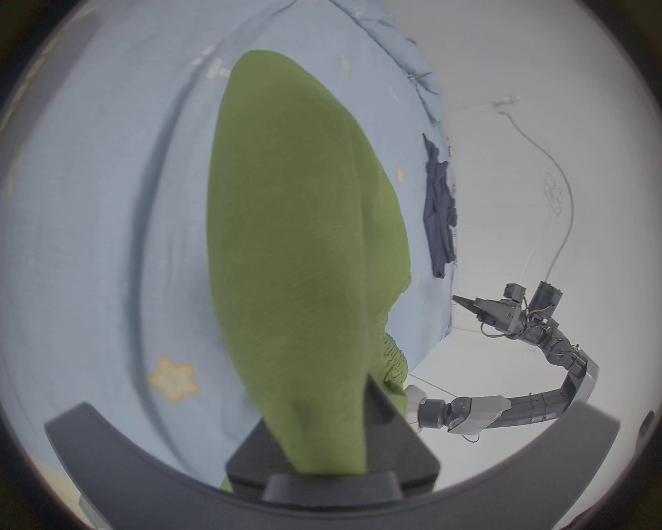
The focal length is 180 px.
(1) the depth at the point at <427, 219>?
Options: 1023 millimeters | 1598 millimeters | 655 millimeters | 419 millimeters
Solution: 419 millimeters
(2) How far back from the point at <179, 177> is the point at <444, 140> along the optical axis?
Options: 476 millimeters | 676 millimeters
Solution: 676 millimeters
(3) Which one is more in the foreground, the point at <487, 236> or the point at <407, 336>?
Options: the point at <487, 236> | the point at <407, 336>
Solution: the point at <407, 336>
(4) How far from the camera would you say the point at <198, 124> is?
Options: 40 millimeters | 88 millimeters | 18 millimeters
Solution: 88 millimeters
